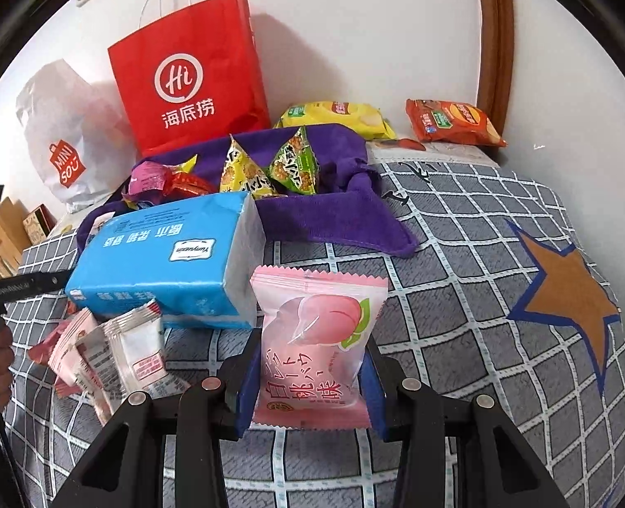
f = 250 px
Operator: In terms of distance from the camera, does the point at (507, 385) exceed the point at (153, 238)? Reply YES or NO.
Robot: NO.
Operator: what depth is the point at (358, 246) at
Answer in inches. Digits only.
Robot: 8.0
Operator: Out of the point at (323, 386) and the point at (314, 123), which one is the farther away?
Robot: point at (314, 123)
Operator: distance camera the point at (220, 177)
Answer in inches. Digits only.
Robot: 12.3
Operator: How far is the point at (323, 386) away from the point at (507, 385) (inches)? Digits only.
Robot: 4.6
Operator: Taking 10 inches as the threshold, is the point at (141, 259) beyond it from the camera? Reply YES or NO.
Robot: NO.
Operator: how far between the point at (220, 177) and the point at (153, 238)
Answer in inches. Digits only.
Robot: 7.6
